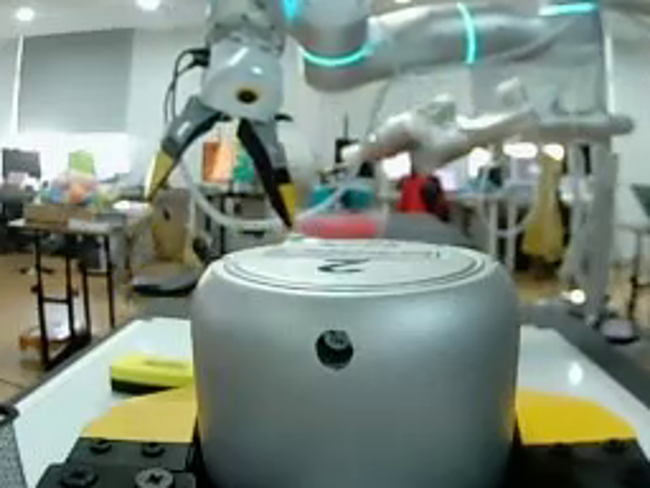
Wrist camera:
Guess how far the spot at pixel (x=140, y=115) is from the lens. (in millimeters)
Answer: About 4839 millimeters from the camera.
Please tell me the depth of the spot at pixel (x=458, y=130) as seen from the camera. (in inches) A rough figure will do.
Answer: Its depth is about 68 inches.
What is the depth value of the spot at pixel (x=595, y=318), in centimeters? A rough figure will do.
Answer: It's about 218 centimeters away.
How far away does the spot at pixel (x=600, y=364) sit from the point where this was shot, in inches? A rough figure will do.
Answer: Looks like 23 inches.
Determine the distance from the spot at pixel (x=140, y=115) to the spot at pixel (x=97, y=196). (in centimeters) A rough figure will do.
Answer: The distance is about 288 centimeters.
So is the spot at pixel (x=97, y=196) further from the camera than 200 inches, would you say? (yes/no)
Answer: No
